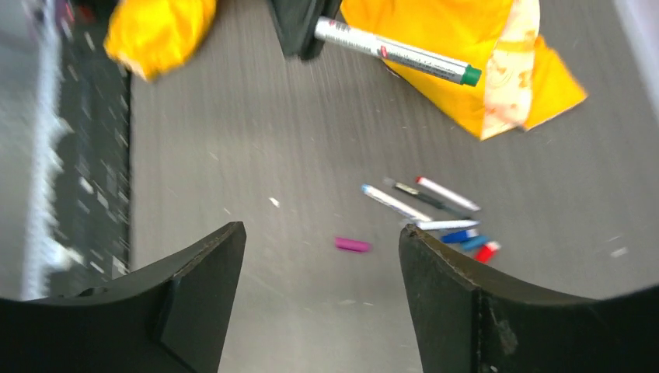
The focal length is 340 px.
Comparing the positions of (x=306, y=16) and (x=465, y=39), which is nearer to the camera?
(x=306, y=16)

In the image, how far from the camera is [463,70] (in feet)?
0.571

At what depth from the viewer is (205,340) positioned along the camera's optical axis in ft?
0.345

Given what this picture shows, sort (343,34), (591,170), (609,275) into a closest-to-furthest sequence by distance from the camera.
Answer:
(343,34) → (609,275) → (591,170)

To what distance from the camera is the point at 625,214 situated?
41.3 centimetres

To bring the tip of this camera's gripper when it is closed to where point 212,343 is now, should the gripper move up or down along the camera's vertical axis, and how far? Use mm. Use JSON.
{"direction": "down", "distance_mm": 33}

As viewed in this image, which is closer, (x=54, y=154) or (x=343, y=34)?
(x=343, y=34)

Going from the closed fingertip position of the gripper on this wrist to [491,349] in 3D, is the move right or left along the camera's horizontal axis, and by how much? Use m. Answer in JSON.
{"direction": "right", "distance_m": 0.037}

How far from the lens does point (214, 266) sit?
4.45 inches

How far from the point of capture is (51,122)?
1.543 ft

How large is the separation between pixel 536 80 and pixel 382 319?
37.2 cm

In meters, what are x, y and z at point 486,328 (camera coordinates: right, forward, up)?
(0.034, 0.070, -0.029)

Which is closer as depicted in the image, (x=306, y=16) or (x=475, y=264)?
(x=475, y=264)

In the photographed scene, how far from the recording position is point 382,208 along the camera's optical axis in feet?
1.399

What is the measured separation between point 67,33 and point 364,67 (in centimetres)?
44.6

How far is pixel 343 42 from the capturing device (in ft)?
0.645

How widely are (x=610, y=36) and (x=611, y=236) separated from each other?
0.286m

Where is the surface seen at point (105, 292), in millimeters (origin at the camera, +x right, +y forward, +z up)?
(-50, 76, -23)

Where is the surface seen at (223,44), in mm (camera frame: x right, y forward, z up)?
(-150, 493, 215)

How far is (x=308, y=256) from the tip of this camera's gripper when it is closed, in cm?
27.6

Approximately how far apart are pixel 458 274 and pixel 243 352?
37.3cm

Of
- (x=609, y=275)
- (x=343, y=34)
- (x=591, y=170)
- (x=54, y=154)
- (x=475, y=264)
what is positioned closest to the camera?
(x=475, y=264)

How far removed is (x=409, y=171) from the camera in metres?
0.437

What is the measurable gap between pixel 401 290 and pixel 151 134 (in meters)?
0.391

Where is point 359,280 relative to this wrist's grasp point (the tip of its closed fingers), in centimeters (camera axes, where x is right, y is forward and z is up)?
(4.4, 25.8, -9.1)

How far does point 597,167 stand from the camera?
1.404 ft

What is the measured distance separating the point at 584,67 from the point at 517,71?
0.106m
